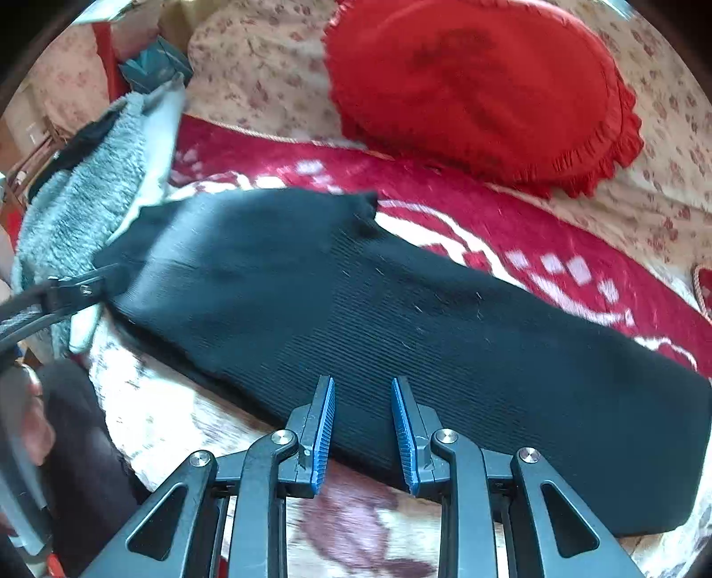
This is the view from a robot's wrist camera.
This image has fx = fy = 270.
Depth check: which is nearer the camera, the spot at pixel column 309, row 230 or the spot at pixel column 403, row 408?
spot at pixel column 403, row 408
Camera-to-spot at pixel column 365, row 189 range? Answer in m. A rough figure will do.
0.23
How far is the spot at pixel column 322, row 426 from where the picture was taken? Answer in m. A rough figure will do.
0.09
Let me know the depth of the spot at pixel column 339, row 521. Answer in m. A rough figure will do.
0.11
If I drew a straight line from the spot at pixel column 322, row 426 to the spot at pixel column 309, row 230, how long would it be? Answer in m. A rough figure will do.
0.12
